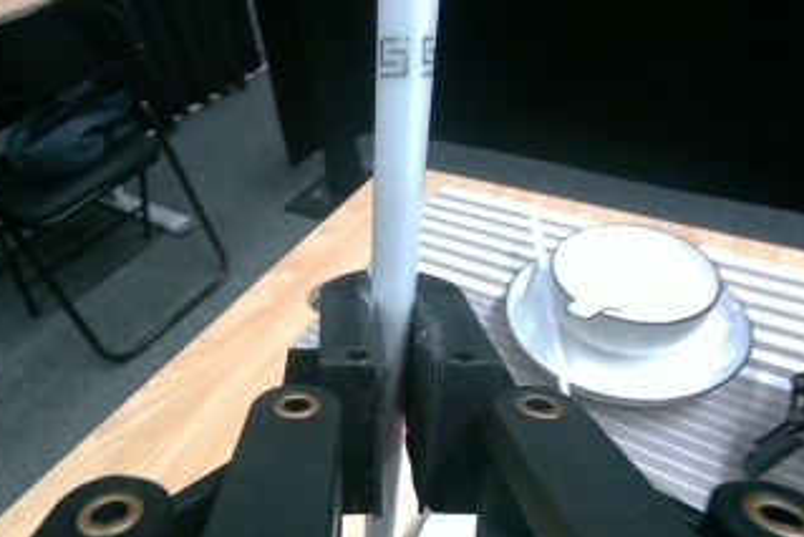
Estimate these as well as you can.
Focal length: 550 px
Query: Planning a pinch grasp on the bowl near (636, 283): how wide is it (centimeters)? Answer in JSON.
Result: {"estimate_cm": 11.2}
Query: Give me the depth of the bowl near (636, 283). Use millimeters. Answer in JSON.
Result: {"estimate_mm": 427}
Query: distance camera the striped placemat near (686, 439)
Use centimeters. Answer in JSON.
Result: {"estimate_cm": 38.1}
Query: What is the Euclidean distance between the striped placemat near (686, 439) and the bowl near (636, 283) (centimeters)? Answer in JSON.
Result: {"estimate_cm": 12.1}
